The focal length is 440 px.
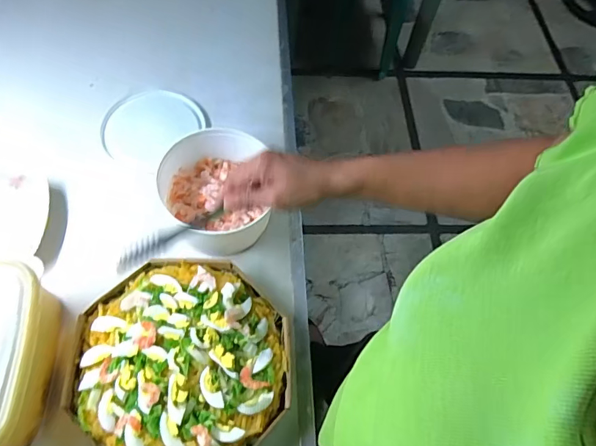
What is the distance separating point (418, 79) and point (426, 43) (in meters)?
0.190

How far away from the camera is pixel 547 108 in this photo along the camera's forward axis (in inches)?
66.04

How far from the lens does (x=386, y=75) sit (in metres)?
1.713

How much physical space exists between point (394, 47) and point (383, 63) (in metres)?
0.095

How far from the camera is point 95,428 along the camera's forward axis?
470mm

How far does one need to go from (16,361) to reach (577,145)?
51.7cm

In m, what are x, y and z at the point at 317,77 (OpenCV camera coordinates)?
(0.071, -0.561, 1.687)

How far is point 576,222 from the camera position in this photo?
0.696 feet

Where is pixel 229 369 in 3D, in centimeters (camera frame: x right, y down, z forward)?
(-7.9, 16.6, 49.2)

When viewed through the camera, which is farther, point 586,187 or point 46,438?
point 46,438

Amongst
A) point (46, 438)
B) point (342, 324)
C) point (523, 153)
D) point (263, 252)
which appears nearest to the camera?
point (523, 153)

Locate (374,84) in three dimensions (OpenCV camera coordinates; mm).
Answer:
(289, -532, 1690)

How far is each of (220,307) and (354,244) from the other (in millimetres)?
911

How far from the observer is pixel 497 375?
0.679ft

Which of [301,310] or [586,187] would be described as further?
[301,310]

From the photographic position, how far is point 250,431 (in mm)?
486

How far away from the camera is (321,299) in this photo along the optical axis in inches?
52.55

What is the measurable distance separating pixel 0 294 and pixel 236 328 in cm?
26.4

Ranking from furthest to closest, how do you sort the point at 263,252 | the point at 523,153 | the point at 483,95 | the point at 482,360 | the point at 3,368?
the point at 483,95
the point at 263,252
the point at 3,368
the point at 523,153
the point at 482,360

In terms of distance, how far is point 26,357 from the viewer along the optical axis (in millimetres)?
444

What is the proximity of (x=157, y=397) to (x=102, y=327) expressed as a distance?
11.1cm

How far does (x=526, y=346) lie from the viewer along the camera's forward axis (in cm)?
20.3

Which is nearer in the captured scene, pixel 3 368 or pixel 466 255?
pixel 466 255
